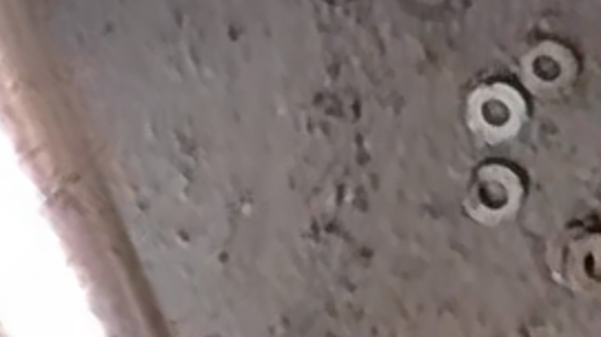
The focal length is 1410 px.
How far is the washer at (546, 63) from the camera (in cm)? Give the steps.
Edges: (518, 67), (581, 67)
Physical size ~ 2.6 cm
Apparent size = 581 - 518 = 63 px
Distance from the camera = focal length * physical size / apparent size = 1410 * 2.6 / 63 = 58.2 cm
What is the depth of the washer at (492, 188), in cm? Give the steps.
Edges: (495, 157), (495, 226)
Physical size ~ 2.7 cm
Apparent size = 226 - 157 = 69 px
Distance from the camera = focal length * physical size / apparent size = 1410 * 2.7 / 69 = 55.2 cm
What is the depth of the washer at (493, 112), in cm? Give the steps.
Edges: (496, 78), (496, 147)
Physical size ~ 2.8 cm
Apparent size = 147 - 78 = 69 px
Distance from the camera = focal length * physical size / apparent size = 1410 * 2.8 / 69 = 57.2 cm
